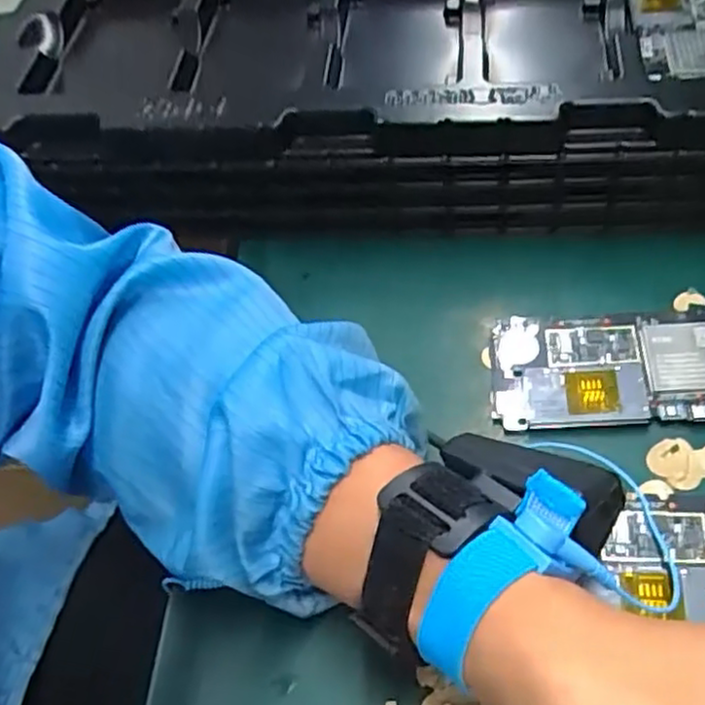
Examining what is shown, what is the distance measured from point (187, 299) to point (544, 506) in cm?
17.5

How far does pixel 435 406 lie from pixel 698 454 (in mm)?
127

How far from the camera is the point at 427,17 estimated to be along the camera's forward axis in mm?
471

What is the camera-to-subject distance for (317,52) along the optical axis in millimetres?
474

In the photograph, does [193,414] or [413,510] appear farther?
[193,414]

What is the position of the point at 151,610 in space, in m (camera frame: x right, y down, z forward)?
(-0.121, 0.160, 0.445)

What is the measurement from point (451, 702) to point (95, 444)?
18.0cm

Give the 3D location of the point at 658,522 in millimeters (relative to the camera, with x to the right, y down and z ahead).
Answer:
(132, 73, 287)

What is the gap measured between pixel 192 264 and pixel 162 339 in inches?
1.38

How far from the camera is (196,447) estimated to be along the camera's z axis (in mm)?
284

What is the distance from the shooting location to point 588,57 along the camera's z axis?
1.386 feet

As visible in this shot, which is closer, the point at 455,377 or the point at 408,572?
the point at 408,572

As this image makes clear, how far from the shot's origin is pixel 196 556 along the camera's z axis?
0.856 feet

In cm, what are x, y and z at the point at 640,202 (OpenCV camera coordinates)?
(16.1, -8.2, 39.3)

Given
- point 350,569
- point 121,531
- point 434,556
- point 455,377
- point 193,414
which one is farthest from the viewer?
point 121,531

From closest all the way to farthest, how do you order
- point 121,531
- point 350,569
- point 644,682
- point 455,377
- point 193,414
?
point 644,682, point 350,569, point 193,414, point 455,377, point 121,531

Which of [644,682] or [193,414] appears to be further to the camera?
[193,414]

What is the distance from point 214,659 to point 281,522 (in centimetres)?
7.8

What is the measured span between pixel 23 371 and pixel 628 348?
26.9cm

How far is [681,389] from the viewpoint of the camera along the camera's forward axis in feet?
1.065

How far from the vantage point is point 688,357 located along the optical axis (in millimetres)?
334

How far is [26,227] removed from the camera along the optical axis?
299 millimetres

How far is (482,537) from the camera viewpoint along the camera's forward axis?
212mm
